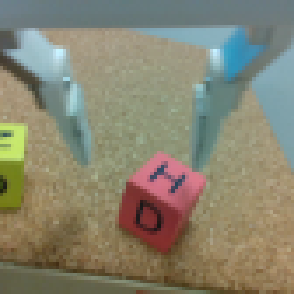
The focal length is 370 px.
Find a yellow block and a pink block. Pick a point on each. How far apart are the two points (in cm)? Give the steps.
Yellow block: pixel (12, 190), depth ≈ 20.1 cm
Pink block: pixel (159, 201), depth ≈ 19.3 cm
Offset in the image plane ≈ 8.0 cm
Depth offset = 20.1 - 19.3 = 0.8 cm
Total distance = √(offset in the image plane² + depth offset²) = √(8.0² + 0.8²) = 8.0 cm
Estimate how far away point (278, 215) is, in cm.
25.5
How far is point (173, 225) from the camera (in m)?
0.20
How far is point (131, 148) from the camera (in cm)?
27.5
